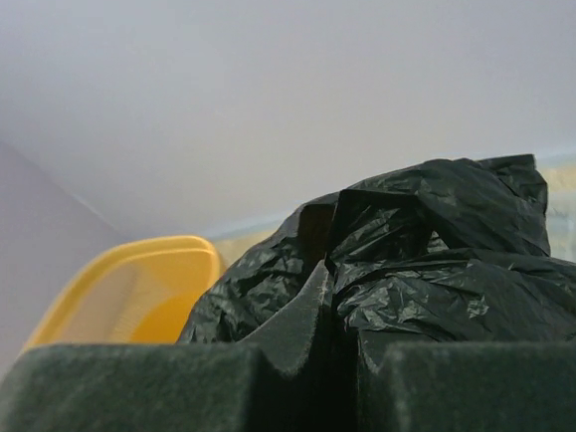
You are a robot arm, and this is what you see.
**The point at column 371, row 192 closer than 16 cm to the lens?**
yes

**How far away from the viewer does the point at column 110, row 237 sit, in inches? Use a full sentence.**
From the lens, the point at column 110, row 237 is about 42.6 in away.

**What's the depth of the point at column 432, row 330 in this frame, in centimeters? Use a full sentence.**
The z-distance from the camera to the point at column 432, row 330 is 8.5 cm.

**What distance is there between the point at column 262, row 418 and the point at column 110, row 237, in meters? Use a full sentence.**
Going straight from the point at column 262, row 418 to the point at column 110, row 237 covers 1.125 m.

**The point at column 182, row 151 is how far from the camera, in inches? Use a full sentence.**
In this image, the depth of the point at column 182, row 151 is roughly 33.2 in.

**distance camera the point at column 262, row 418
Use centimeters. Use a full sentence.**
The point at column 262, row 418 is at a depth of 3.6 cm.

